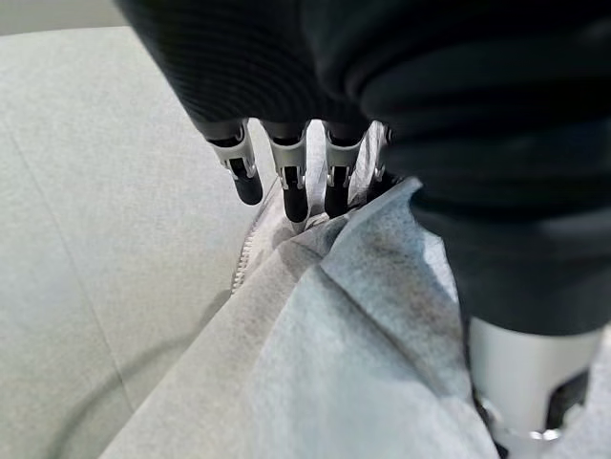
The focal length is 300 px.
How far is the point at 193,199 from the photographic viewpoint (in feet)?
0.649

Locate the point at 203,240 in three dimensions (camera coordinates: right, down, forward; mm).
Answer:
(-70, -4, 194)

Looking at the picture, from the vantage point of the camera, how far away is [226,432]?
0.110m

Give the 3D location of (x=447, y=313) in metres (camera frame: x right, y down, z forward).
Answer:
(0.045, 0.022, 0.101)

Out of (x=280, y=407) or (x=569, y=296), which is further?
(x=280, y=407)

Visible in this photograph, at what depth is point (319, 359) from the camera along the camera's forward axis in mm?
109

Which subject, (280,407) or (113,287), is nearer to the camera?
(280,407)

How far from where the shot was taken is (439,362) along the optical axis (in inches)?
3.70

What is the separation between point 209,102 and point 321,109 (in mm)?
29

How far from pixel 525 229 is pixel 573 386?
4.9cm

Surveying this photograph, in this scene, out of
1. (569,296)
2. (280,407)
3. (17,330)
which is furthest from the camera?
(17,330)

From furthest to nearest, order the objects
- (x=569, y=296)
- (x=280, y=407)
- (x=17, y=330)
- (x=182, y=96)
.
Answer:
(x=17, y=330), (x=280, y=407), (x=182, y=96), (x=569, y=296)

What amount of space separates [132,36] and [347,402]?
27.6 cm

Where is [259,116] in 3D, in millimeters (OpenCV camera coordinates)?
(-15, -36, 83)

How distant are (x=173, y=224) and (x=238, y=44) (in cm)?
15.1

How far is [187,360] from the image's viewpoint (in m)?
0.127

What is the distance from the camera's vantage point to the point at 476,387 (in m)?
0.083

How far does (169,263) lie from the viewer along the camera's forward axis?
0.603 feet

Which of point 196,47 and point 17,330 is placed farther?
point 17,330

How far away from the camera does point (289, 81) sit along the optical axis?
0.070 m

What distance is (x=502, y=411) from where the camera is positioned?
0.079 meters

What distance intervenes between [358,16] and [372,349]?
93mm

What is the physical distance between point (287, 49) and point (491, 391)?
0.095m
